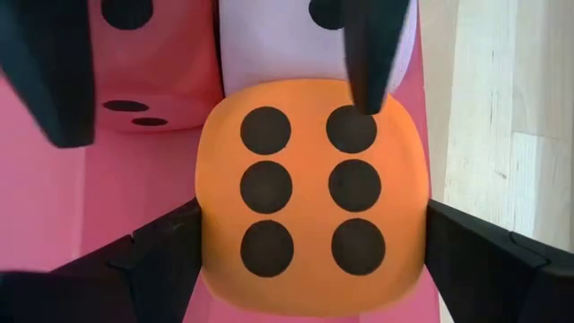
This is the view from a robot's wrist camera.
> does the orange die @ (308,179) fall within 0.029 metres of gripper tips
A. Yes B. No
A
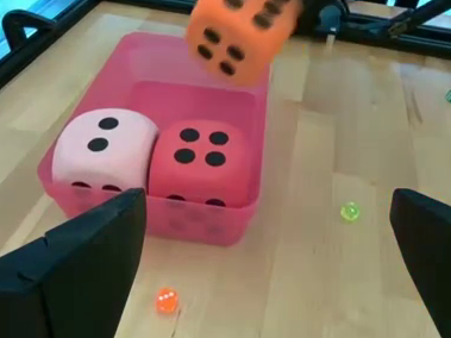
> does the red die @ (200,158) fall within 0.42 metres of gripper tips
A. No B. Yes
B
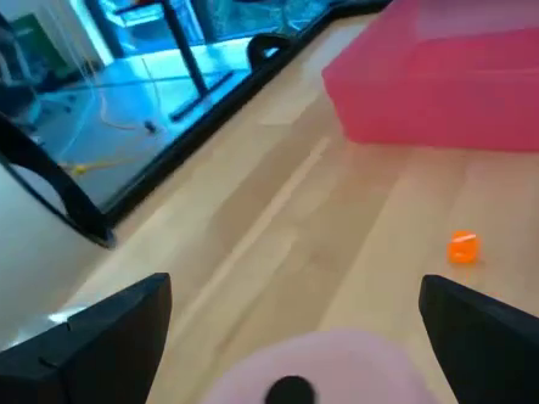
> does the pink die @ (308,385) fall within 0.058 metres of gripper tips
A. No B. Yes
B
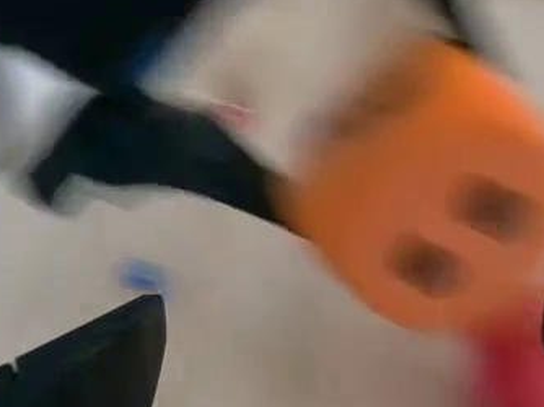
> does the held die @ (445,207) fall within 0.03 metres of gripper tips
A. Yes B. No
B
